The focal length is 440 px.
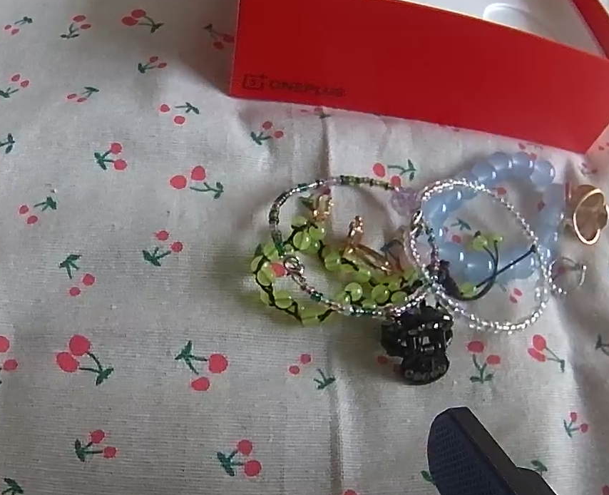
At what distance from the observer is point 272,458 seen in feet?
0.459

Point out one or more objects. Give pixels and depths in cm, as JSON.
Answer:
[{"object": "empty red box", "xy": [436, 74], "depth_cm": 19.9}]

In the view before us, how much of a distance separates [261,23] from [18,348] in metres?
0.139

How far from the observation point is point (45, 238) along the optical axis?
0.163m

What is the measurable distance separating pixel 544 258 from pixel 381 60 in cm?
10.2

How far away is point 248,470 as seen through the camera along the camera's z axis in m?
0.137

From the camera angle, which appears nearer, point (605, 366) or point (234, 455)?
point (234, 455)

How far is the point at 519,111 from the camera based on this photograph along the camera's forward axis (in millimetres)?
216

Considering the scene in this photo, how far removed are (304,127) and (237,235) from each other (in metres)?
0.055

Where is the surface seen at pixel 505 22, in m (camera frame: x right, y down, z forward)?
(0.101, -0.107, 0.225)

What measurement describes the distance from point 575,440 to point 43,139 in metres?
0.224

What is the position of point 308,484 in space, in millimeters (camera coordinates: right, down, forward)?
(3, 66, 137)

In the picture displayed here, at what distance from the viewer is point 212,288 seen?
0.167m

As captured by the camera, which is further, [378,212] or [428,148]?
[428,148]

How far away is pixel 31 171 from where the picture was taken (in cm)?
17.3

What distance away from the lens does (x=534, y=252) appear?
0.201 metres

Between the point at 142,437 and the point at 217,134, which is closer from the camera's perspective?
the point at 142,437

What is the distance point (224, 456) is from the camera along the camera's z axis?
0.452 feet
